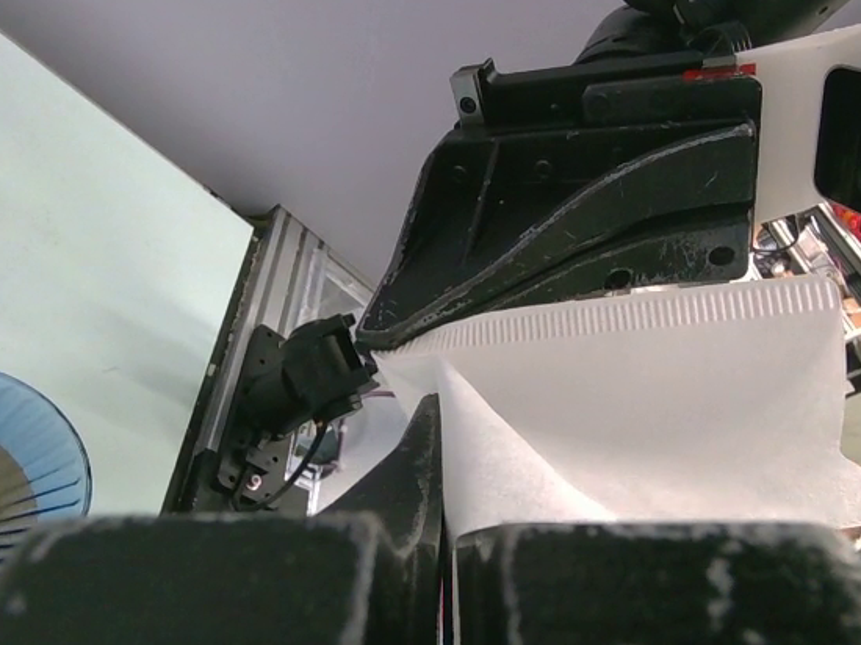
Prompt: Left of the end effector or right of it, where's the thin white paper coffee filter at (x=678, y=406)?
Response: Right, I think.

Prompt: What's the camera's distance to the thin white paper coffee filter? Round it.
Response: It's about 15 cm away.

